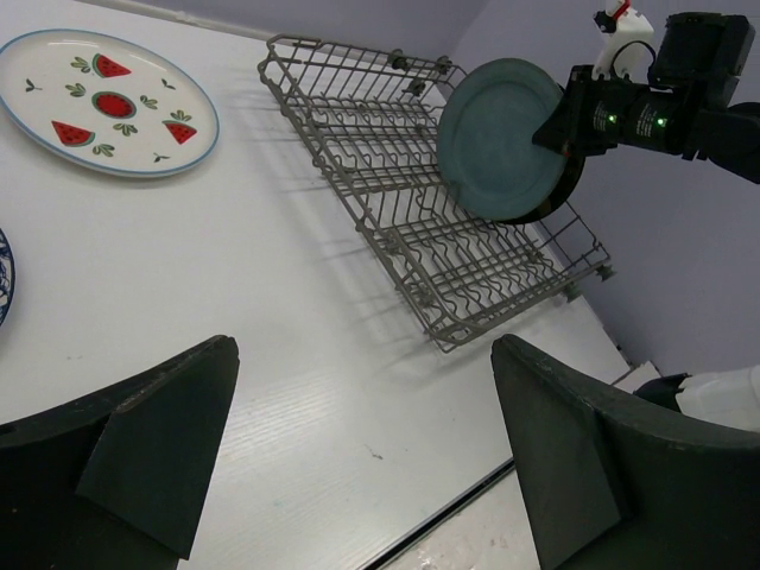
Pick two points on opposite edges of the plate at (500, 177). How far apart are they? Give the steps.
Physical size ≈ 22.0 cm
Edge pixels: (495, 61), (506, 220)
Size in the image = √((506 − 495)² + (220 − 61)²) = 159 px
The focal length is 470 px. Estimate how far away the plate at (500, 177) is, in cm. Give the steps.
Distance from the camera = focal length × physical size ÷ size in the image = 470 × 22.0 ÷ 159 = 65.0 cm
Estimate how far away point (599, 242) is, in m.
0.754
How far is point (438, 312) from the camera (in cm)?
58.7
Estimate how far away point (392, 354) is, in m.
0.517
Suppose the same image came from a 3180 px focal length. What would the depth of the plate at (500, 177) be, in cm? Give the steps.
Distance from the camera = focal length × physical size ÷ size in the image = 3180 × 22.0 ÷ 159 = 440.0 cm
